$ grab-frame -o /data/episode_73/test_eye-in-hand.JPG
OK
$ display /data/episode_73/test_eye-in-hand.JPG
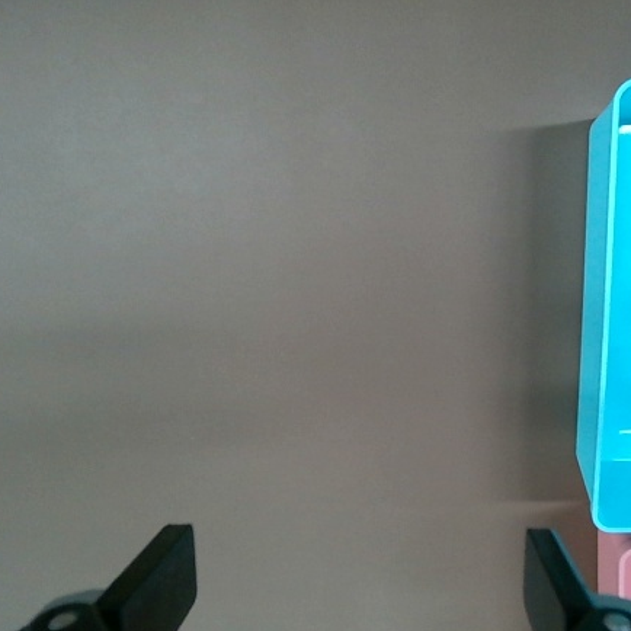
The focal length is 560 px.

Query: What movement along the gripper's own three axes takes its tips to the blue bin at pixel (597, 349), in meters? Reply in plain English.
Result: Roughly 0.157 m right, 0.021 m up and 0.254 m forward.
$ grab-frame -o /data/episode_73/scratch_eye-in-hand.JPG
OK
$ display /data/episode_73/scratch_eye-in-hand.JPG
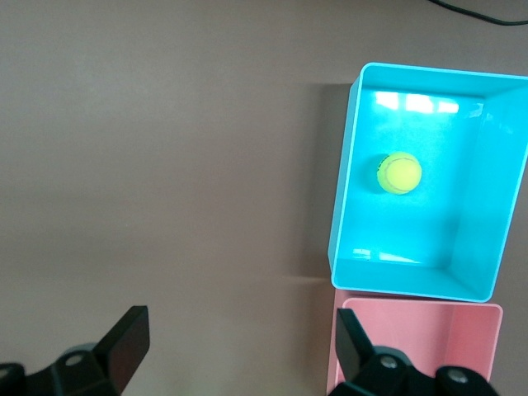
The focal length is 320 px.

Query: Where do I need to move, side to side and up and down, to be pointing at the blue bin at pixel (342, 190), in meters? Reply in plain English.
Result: It needs 0.128 m right and 0.037 m up.
